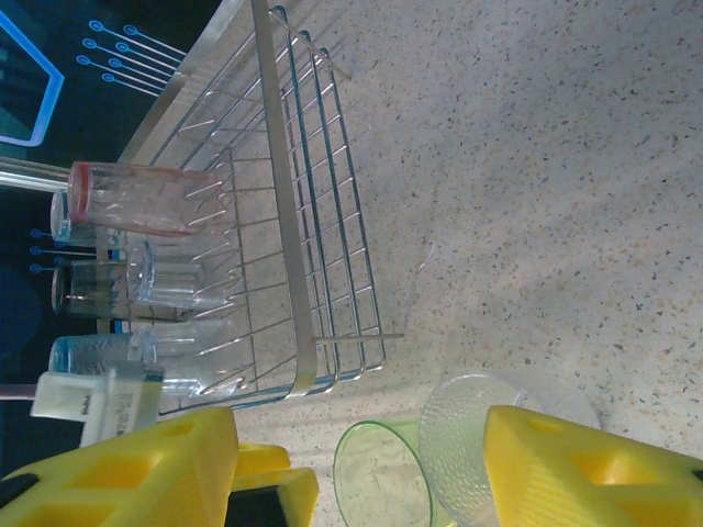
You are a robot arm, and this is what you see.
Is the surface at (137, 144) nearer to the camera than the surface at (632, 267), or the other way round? surface at (632, 267)
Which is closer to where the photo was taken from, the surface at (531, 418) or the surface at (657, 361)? surface at (531, 418)
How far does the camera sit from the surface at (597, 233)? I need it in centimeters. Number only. 23
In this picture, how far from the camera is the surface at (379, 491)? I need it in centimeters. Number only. 23
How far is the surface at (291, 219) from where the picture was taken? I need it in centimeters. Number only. 25
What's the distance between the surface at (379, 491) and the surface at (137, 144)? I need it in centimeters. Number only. 45
